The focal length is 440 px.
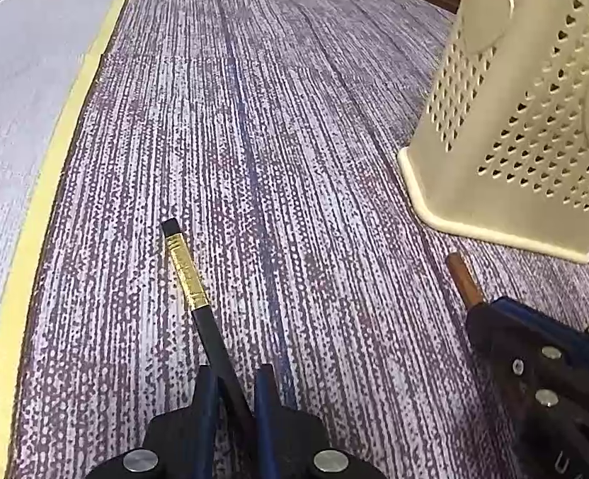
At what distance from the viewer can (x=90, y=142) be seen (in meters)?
0.187

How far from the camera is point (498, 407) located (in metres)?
0.146

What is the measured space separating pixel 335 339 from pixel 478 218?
105 mm

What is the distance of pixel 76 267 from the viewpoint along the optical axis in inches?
5.56

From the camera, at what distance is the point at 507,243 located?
0.210m

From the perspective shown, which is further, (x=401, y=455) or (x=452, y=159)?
(x=452, y=159)

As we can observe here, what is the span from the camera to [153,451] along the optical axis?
0.262 feet

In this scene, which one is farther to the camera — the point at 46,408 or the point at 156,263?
the point at 156,263

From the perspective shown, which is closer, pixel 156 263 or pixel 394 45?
pixel 156 263

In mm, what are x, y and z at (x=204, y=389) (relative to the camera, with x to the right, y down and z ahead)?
(-22, 38, 104)

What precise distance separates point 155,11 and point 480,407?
0.358 meters

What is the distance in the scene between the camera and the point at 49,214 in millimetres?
154

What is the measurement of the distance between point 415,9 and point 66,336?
0.580 meters

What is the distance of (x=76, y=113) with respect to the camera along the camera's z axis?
0.658 feet

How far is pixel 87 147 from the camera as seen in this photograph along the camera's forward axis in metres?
0.184

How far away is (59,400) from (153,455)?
55 mm

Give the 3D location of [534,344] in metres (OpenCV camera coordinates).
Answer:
(0.083, 0.034, 0.128)

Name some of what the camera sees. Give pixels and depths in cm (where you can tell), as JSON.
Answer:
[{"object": "gold band", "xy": [192, 281]}, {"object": "purple striped tablecloth", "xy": [235, 111], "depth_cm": 23.1}, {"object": "holder", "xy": [553, 90], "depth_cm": 14.6}]
